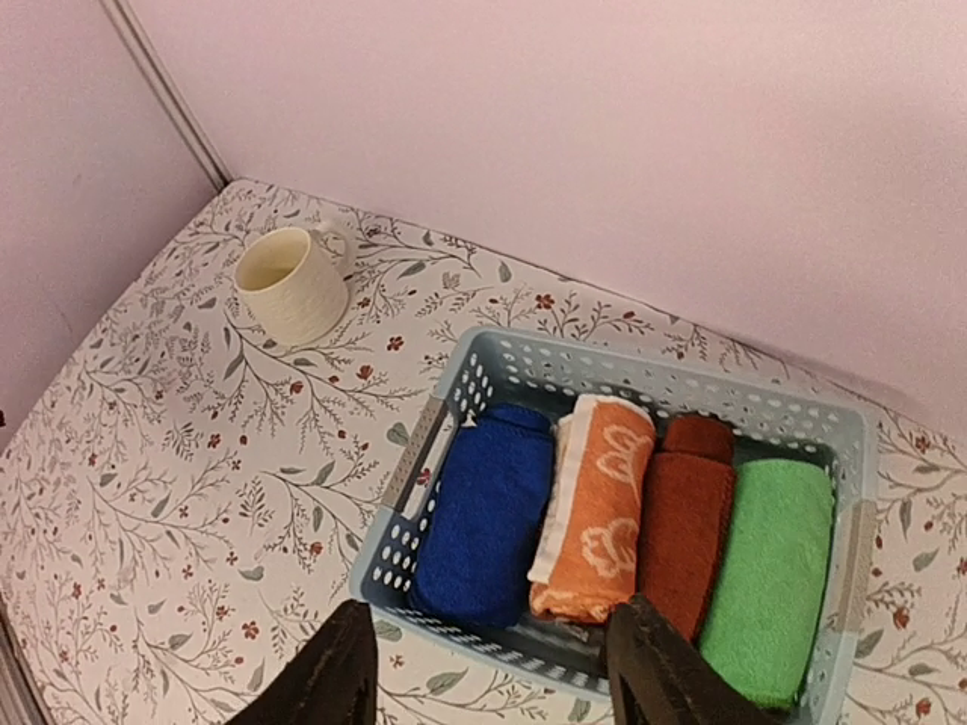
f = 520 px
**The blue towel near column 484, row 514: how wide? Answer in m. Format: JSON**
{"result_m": 0.067}

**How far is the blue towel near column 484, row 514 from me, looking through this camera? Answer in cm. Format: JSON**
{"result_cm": 31.0}

